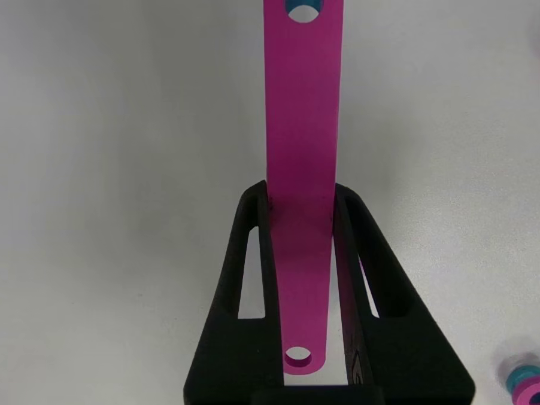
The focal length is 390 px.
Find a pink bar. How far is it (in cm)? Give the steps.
Position in the image: (303, 120)
Opposite edges: (267, 187), (334, 187)
Apparent size = 334 - 267 = 67 px
Actual size ≈ 2.0 cm
Distance from the camera = focal length · actual size / apparent size = 390 · 2.0 / 67 = 11.6 cm
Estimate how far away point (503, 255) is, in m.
0.15
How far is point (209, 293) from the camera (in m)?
0.16
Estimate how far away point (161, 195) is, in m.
0.15
